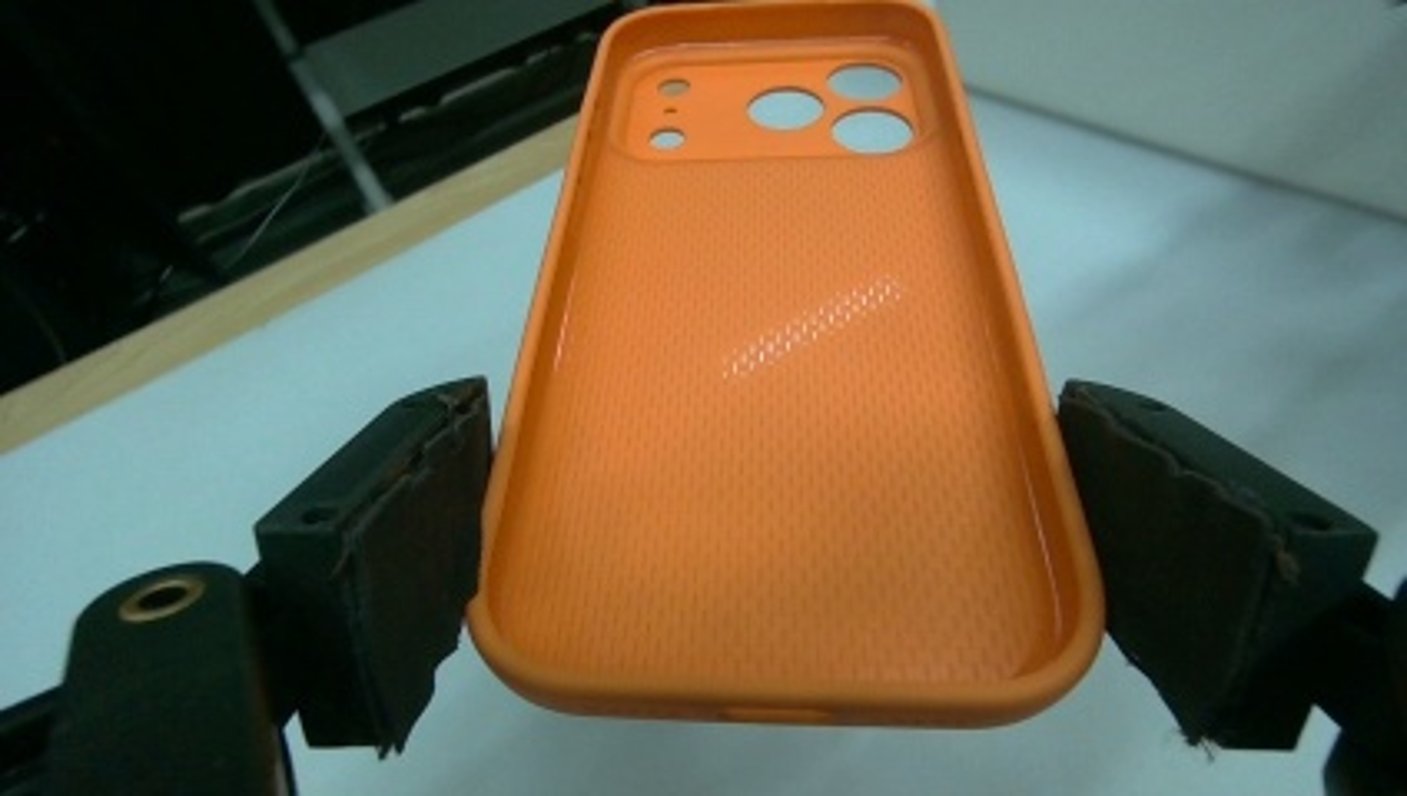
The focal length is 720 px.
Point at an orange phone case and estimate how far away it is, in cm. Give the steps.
Pixel: (788, 538)
Edges: (521, 354), (1039, 366)
Size in pixels = √((1039 - 521)² + (366 - 354)²) = 518 px
True size ≈ 7.6 cm
Distance from the camera = focal length · true size / size in pixels = 720 · 7.6 / 518 = 10.6 cm
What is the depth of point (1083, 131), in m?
0.351
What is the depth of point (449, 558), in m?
0.082
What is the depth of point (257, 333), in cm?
35.9
